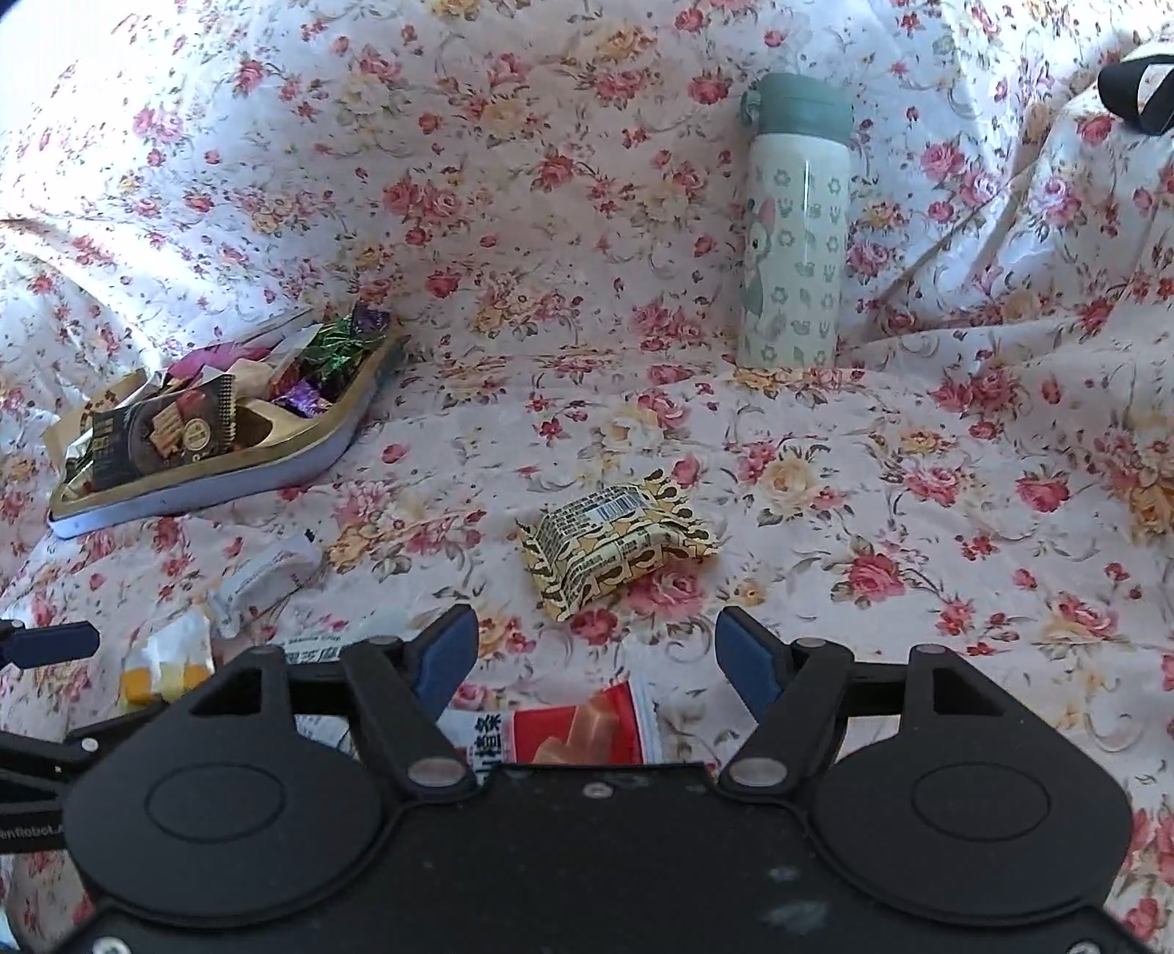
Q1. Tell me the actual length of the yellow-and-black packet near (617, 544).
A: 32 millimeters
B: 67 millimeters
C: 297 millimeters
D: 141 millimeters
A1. B: 67 millimeters

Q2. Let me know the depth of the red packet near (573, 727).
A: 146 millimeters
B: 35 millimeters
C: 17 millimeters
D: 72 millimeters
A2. A: 146 millimeters

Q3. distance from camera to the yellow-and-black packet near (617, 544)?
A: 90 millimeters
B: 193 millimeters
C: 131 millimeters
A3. B: 193 millimeters

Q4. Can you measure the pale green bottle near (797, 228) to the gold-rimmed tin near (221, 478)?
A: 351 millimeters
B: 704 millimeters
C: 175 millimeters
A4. A: 351 millimeters

